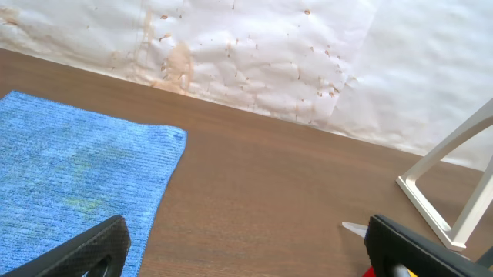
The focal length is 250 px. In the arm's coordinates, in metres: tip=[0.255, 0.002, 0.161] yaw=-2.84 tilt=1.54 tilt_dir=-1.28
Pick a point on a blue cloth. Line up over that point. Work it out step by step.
Blue cloth: pixel (88, 161)
Where the gripper would land: below the picture
Offset right in the picture ≈ -0.181 m
Offset up in the picture ≈ 0.200 m
Picture right, in the arm's axes = (cos(yaw), sin(yaw)) = (cos(-2.84), sin(-2.84)) = (-0.955, -0.297)
Picture up, in the arm's axes = (-sin(yaw), cos(yaw)) = (0.297, -0.955)
Move = offset right × picture right + offset up × picture up = -0.181 × (-0.955, -0.297) + 0.200 × (0.297, -0.955) = (0.232, -0.137) m
Target = tip + move = (0.255, 0.002) + (0.232, -0.137) = (0.487, -0.135) m
Distance to move = √(0.232² + (-0.137)²) = 0.269 m
Lined up before moving (within 0.02 m)? 0.269 ≥ 0.02, so no
